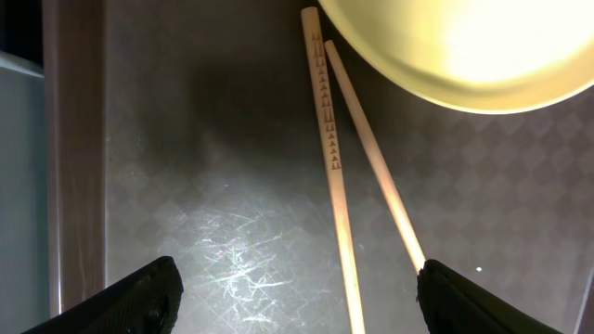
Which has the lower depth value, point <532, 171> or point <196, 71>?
point <196, 71>
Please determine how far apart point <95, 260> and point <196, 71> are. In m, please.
0.099 m
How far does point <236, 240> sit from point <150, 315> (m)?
0.067 m
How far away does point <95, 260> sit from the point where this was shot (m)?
0.139 m
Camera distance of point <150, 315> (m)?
0.081 m
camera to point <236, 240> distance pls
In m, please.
0.147 m
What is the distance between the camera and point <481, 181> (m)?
0.159 m
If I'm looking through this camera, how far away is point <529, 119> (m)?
0.156 m
